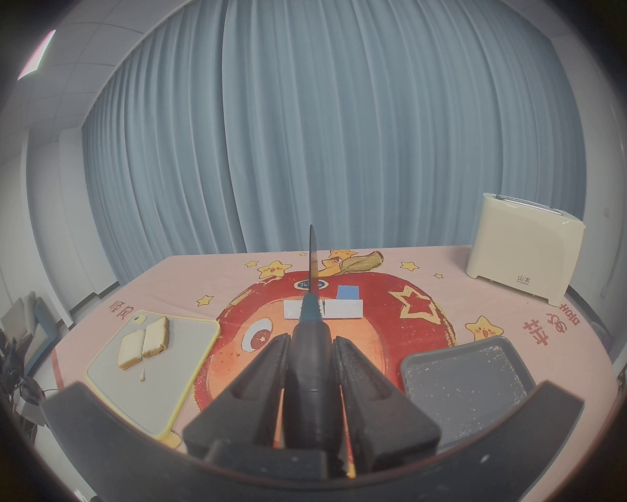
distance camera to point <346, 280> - 328 millimeters
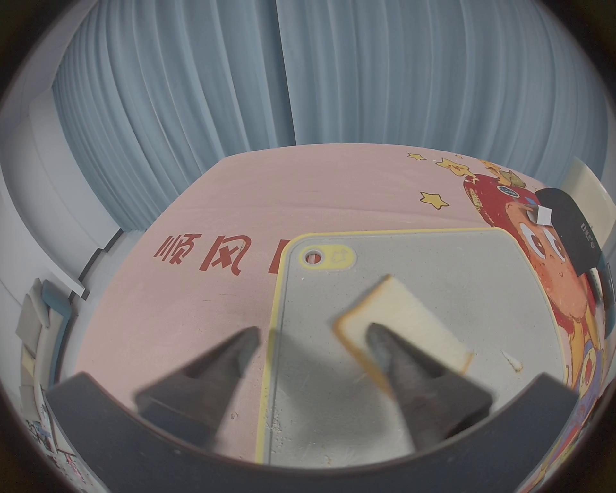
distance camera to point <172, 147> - 835 millimeters
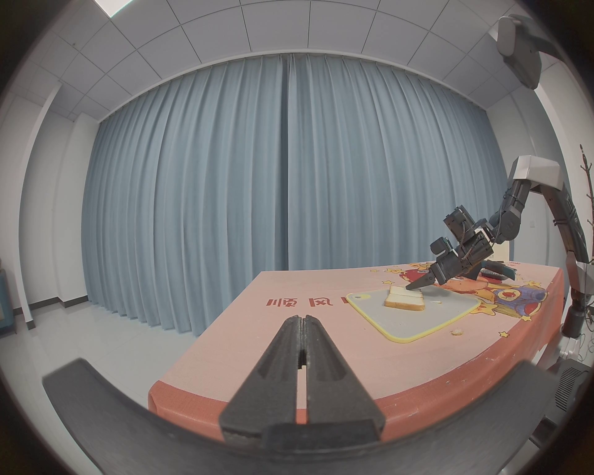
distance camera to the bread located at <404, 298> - 284 millimeters
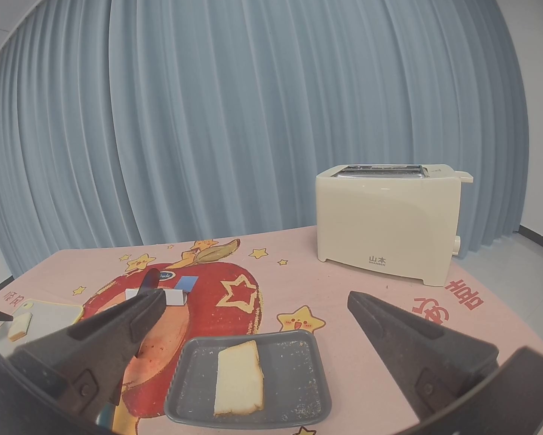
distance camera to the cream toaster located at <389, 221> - 256 millimeters
